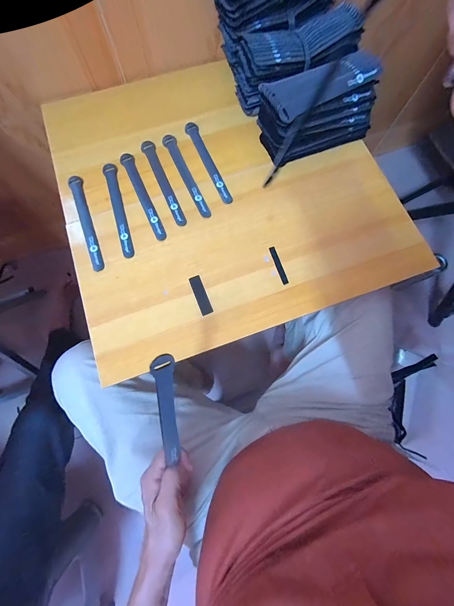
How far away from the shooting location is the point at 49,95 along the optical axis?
52.2cm

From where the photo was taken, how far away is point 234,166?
1.655ft

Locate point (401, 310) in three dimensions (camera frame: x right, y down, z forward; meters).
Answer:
(0.710, 0.031, 1.012)

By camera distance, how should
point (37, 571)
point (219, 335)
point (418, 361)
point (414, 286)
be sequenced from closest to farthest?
point (219, 335) < point (37, 571) < point (418, 361) < point (414, 286)

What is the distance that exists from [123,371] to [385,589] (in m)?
0.359

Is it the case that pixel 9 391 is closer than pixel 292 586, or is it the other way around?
pixel 292 586

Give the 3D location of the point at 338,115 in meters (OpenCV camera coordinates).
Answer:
(0.204, -0.343, 0.456)

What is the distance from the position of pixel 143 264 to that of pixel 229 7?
0.449 metres

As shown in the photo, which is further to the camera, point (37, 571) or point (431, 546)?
point (37, 571)

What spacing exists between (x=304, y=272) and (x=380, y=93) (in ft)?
2.738

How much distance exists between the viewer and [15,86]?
495mm

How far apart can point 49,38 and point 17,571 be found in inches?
40.20

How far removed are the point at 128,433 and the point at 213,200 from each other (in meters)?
0.422

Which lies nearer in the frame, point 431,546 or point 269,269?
point 431,546

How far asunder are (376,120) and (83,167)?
3.243ft

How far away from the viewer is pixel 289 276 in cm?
43.0

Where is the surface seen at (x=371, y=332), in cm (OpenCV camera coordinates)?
(26.9, 5.5, 46.3)

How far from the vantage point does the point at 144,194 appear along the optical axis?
0.470 meters

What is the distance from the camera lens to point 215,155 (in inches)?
20.51

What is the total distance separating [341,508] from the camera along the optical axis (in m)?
0.247

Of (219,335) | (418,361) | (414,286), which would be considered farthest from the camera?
(414,286)

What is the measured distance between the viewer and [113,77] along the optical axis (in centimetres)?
52.8

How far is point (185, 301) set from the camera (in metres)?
0.420
